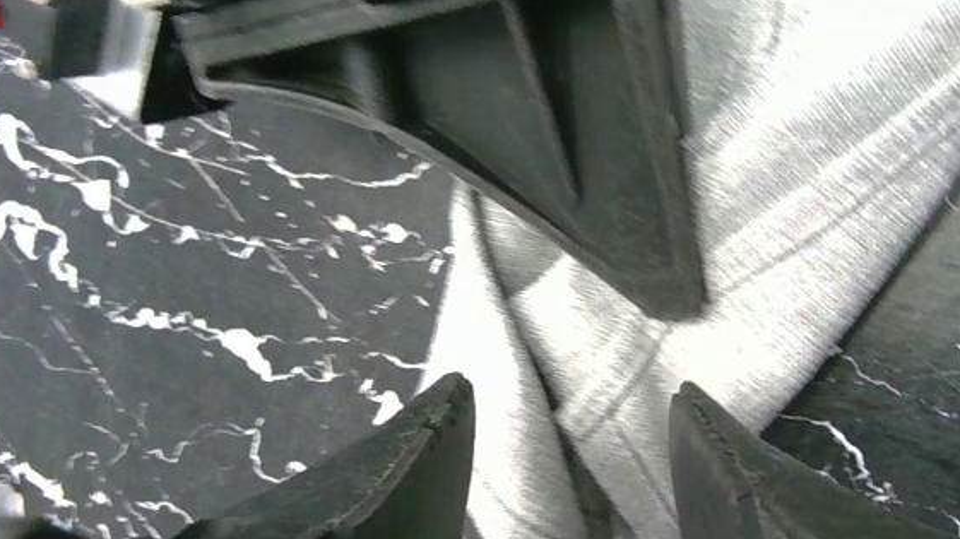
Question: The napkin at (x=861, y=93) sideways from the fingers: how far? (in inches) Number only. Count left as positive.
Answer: -2.3

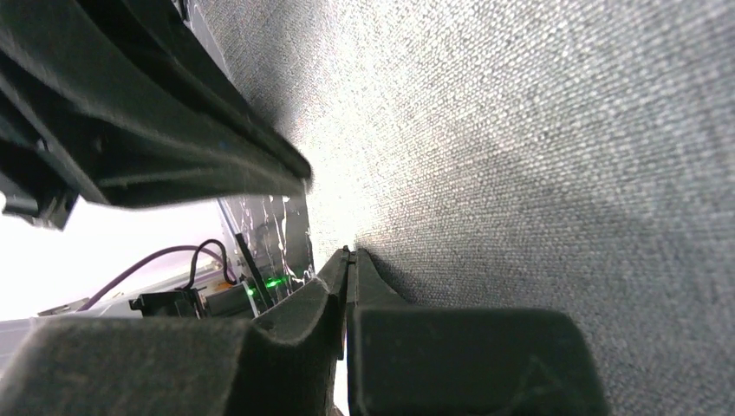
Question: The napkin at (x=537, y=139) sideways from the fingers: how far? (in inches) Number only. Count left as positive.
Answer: -1.5

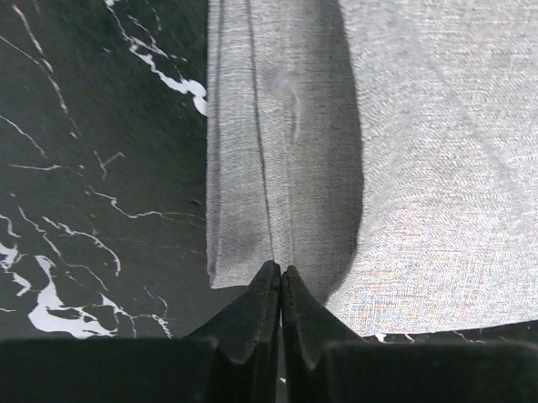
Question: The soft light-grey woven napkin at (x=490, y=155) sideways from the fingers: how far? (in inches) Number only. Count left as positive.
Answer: -3.6

